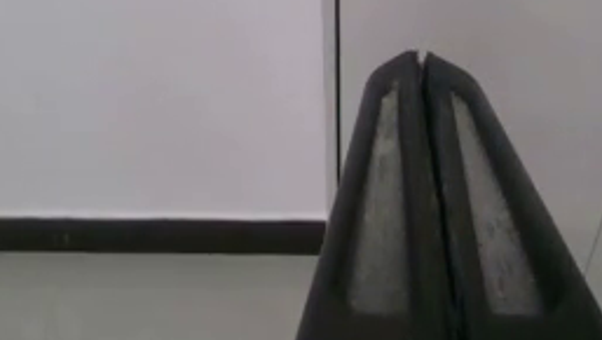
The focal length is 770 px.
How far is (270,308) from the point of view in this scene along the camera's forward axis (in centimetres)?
113.9

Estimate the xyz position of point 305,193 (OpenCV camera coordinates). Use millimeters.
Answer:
(9, 32, 1117)

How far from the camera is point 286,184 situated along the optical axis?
1.109 m

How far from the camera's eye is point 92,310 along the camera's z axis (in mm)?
1150

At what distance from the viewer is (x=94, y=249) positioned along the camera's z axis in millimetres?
1205

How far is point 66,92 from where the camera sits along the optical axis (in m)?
1.003

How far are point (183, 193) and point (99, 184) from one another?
11.9cm

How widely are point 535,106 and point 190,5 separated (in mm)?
449

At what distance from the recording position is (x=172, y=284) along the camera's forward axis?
1.170 meters

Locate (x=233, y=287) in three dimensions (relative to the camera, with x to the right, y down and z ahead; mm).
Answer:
(-97, 171, 1165)

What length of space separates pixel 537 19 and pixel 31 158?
769 millimetres

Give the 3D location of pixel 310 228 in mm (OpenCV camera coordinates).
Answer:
(16, 85, 1153)

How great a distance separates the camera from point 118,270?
1.190 metres

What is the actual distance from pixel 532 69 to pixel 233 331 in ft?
2.203

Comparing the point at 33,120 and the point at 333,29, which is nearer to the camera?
the point at 333,29

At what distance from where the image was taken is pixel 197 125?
3.389 ft

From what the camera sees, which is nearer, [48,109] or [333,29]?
[333,29]

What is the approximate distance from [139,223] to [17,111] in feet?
0.800

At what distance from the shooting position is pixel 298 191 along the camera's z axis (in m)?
1.116

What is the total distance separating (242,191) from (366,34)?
0.589m
